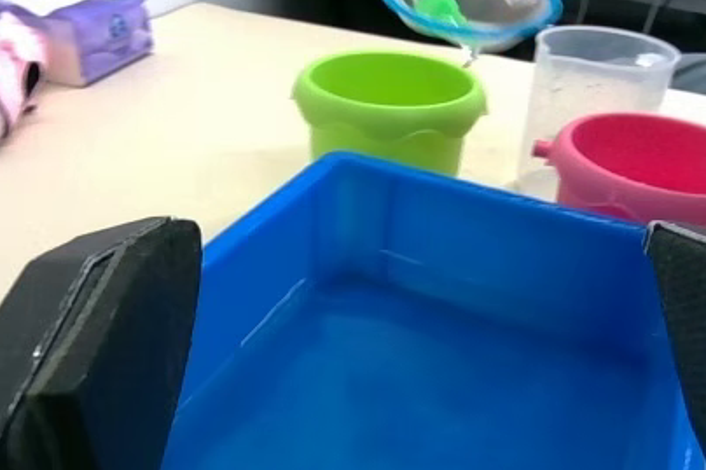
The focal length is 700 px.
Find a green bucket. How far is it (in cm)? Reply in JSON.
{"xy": [413, 121], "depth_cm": 39.1}
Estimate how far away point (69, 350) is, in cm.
6.2
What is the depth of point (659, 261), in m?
0.098
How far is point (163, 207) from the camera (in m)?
0.474
